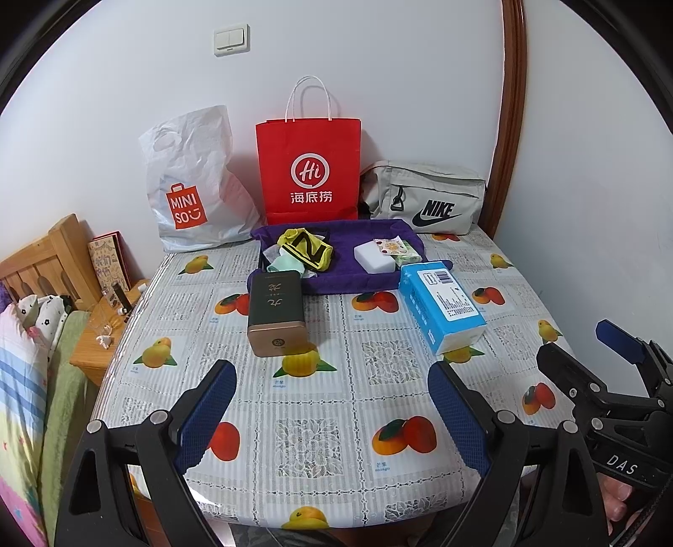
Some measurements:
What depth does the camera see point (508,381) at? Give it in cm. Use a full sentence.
From the viewpoint of this photo, point (508,381) is 32.2 centimetres away.
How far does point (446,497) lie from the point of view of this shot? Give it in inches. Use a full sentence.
The depth of point (446,497) is 8.3 inches.
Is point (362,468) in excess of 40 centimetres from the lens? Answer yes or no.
No.
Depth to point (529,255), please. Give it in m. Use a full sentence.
From where the picture was taken, point (529,255) is about 0.619 metres away.
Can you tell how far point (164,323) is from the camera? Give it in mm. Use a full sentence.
The distance between the lens and point (164,323) is 395 millimetres.
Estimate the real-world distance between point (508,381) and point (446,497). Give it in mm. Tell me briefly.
Straight-line distance, point (508,381) to point (446,497): 208 millimetres.
